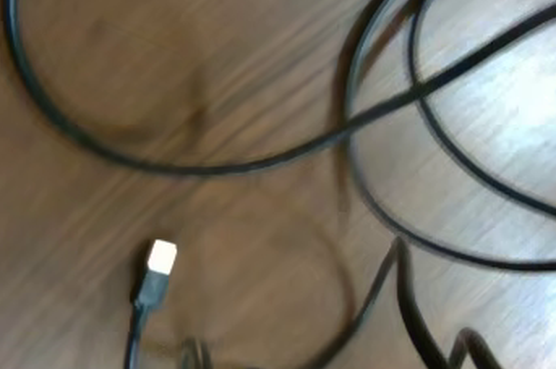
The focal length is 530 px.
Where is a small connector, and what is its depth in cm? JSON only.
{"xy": [153, 284], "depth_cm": 25.8}
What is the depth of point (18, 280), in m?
0.241
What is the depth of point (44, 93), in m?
0.222
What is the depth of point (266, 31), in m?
0.247
